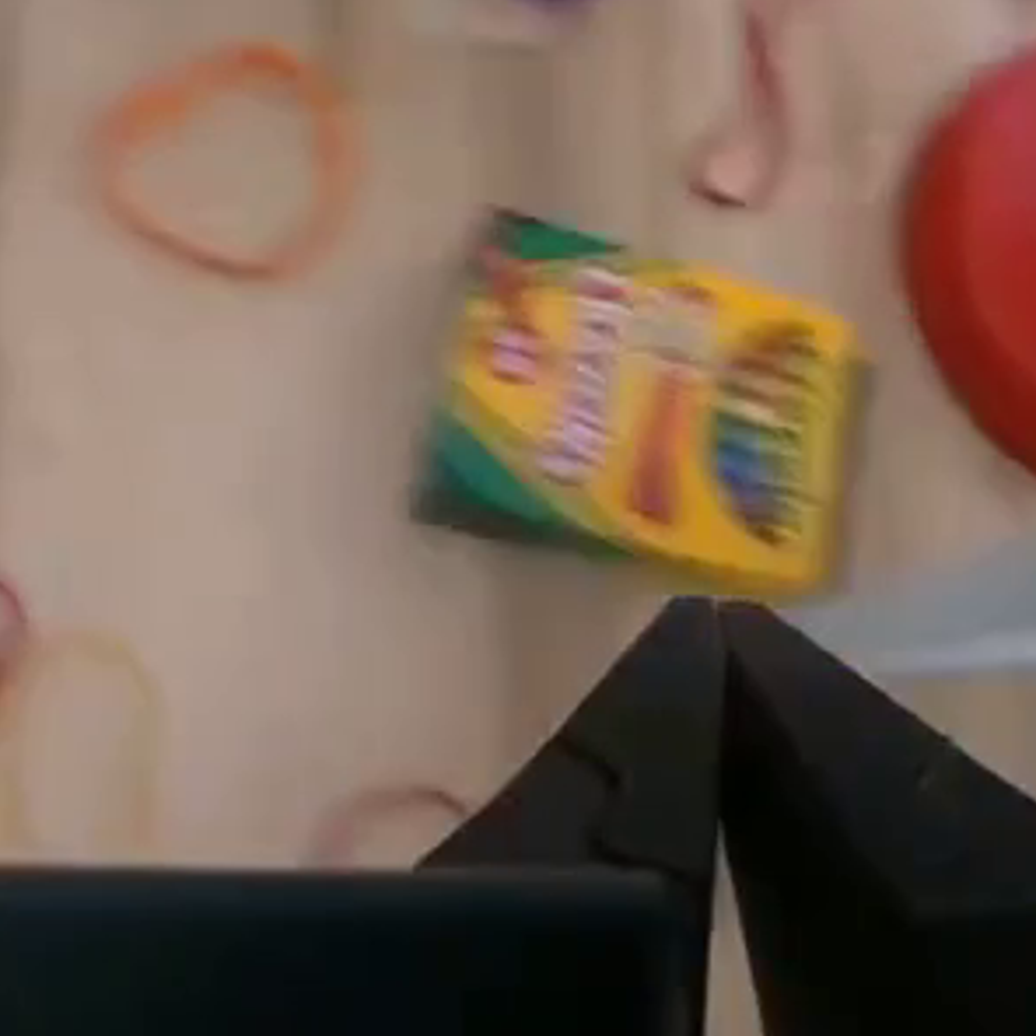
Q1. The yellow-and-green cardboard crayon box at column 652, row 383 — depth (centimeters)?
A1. Somewhere near 26.9 cm.

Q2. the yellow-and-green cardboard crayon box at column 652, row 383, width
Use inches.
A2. I'd put it at 3.9 in.

